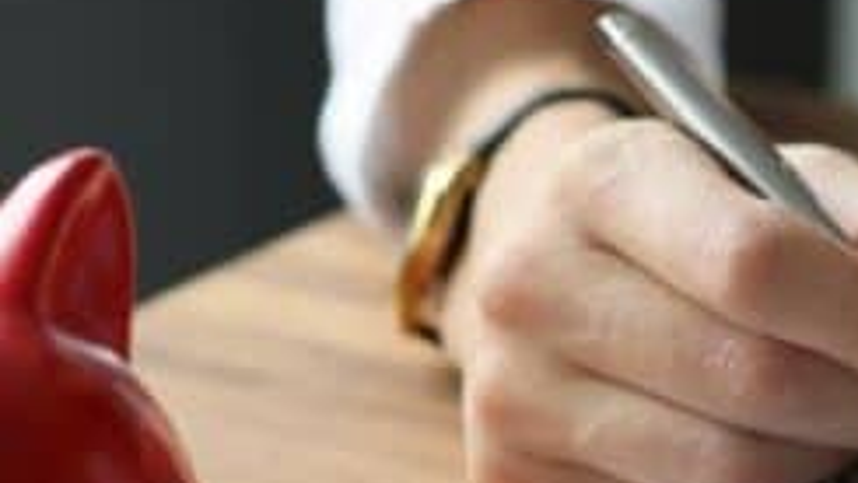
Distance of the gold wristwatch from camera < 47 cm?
no
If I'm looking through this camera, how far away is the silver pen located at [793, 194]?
Maybe 76.8 cm.
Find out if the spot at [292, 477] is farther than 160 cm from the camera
no
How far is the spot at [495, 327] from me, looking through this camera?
The spot at [495, 327] sits about 78.9 cm away.
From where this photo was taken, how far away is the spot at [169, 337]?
Looks like 89.6 cm.
